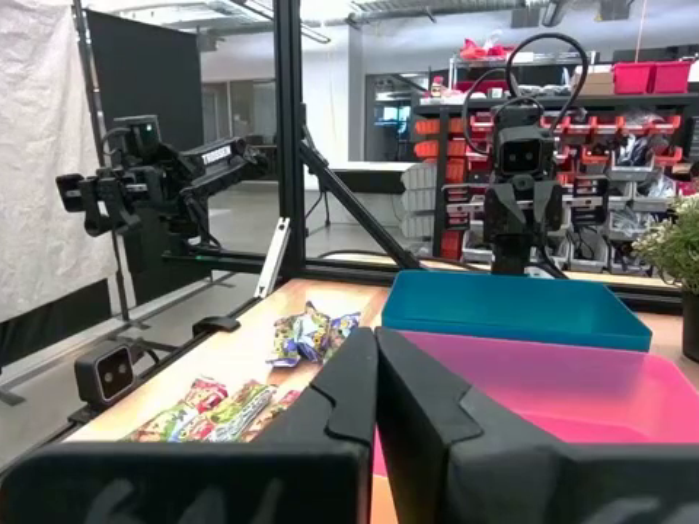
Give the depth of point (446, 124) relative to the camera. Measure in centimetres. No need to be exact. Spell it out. two hundred thirty-two centimetres
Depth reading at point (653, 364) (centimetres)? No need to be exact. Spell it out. thirty-nine centimetres
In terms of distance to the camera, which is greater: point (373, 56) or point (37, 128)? point (373, 56)
